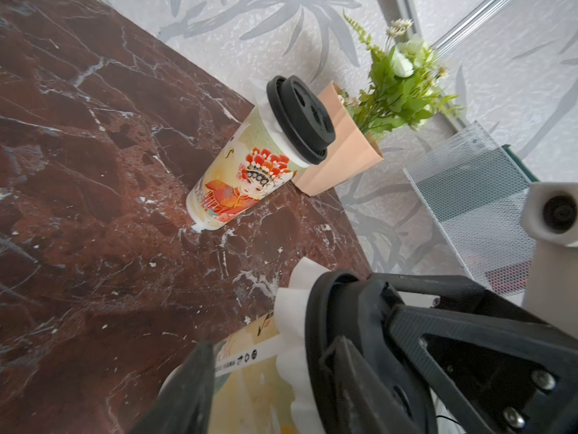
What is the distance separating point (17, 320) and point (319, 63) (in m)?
0.729

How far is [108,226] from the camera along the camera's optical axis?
220 millimetres

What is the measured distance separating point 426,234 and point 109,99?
77.5 cm

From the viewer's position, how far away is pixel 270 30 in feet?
1.760

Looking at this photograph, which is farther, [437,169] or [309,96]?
[437,169]

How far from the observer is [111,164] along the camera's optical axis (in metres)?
0.251

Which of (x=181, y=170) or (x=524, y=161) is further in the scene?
(x=524, y=161)

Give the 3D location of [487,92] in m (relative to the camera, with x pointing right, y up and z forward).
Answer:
(0.522, 0.310, 0.683)

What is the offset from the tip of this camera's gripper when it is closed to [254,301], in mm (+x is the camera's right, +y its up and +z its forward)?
(-40, -54, 224)

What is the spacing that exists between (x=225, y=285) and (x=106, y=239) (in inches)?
5.36

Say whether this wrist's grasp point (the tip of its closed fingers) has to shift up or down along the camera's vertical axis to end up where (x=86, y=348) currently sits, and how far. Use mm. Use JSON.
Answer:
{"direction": "down", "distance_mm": 41}

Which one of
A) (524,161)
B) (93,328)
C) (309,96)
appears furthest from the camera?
(524,161)

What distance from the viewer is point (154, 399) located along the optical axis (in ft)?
0.616

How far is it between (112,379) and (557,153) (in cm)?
88.7

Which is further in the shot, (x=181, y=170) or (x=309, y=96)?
(x=181, y=170)

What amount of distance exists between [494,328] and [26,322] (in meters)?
0.275

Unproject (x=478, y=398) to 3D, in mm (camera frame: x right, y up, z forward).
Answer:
(98, -88, 134)

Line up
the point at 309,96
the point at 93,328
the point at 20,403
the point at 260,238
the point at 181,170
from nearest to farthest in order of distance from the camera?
1. the point at 20,403
2. the point at 93,328
3. the point at 309,96
4. the point at 181,170
5. the point at 260,238

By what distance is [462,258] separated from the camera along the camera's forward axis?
57.9cm

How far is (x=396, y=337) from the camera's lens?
125 millimetres

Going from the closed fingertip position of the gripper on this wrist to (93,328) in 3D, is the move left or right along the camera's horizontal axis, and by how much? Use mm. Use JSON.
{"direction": "left", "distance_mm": 145}

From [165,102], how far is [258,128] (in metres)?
0.234

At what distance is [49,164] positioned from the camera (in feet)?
0.671

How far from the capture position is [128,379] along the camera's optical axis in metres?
0.181

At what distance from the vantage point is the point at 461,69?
722 mm

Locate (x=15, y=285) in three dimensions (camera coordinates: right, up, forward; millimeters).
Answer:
(-190, -44, 155)

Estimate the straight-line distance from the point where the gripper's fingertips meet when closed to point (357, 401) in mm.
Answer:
36
